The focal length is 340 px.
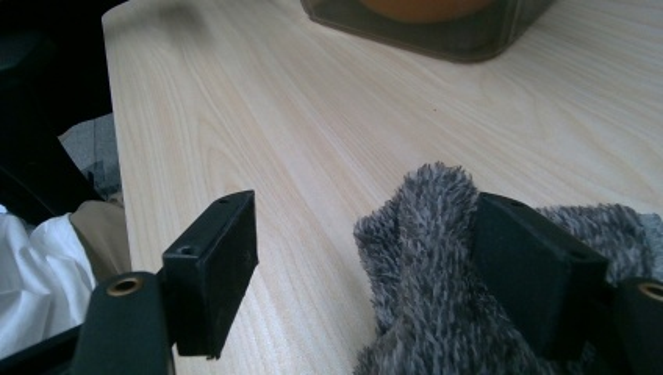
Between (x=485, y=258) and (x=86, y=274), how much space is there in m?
0.337

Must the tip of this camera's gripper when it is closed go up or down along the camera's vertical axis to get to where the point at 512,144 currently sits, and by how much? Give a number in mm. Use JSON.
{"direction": "up", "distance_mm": 30}

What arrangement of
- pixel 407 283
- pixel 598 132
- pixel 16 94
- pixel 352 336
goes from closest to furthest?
pixel 407 283 → pixel 352 336 → pixel 598 132 → pixel 16 94

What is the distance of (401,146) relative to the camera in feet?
0.668

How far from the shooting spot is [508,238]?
79 mm

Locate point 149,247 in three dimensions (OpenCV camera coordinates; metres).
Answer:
(-0.108, 0.036, 0.201)

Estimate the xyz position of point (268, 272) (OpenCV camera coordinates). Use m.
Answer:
(-0.032, 0.043, 0.173)

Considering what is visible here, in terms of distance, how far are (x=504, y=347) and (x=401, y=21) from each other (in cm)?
23.0

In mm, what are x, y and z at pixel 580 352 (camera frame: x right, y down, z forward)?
(49, 32, 66)

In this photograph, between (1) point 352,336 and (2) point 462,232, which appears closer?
(2) point 462,232

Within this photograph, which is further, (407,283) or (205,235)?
(407,283)

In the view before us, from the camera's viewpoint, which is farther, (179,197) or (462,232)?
(179,197)

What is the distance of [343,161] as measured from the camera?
0.207 m

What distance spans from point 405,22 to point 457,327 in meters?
0.219

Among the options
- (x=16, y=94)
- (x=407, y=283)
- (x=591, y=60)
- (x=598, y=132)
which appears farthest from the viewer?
(x=16, y=94)

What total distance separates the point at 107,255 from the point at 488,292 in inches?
13.78

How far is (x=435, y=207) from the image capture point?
0.385 feet

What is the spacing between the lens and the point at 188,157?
24.3cm

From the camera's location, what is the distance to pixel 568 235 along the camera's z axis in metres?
0.071

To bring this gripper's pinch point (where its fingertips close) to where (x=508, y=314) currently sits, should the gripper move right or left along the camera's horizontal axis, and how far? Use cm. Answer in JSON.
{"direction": "right", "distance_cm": 3.3}

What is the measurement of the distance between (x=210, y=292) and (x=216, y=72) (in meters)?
0.279

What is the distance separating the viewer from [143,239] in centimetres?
20.5

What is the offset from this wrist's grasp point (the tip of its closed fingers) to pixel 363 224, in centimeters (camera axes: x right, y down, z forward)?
(0.5, 0.9, 3.1)

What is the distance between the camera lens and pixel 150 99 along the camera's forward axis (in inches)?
11.97

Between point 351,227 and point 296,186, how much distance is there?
0.045m

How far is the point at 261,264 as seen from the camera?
176mm

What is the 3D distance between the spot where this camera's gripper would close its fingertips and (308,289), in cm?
6.8
